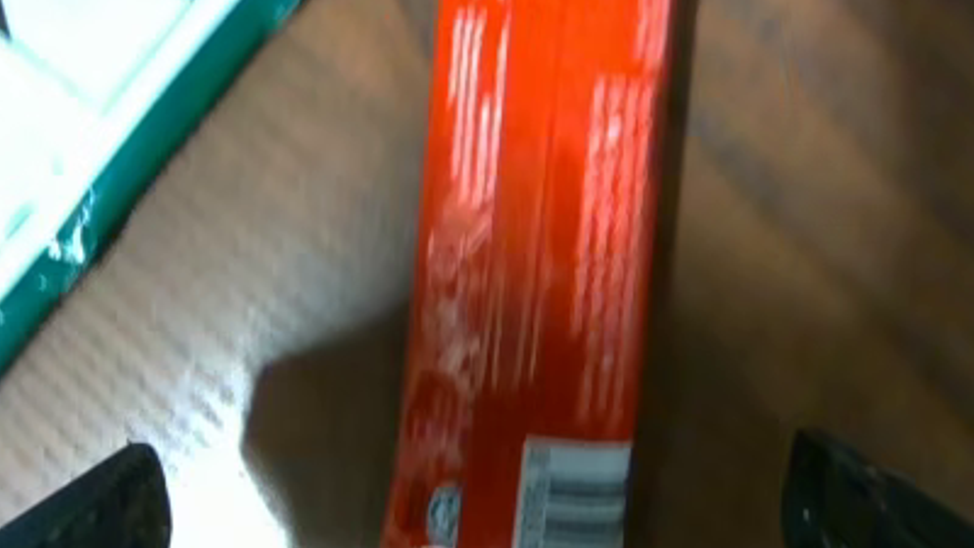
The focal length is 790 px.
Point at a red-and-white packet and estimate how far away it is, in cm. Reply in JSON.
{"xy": [502, 541], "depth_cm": 9.5}
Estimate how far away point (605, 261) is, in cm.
9.2
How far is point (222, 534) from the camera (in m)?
0.11
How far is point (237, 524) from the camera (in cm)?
11.1
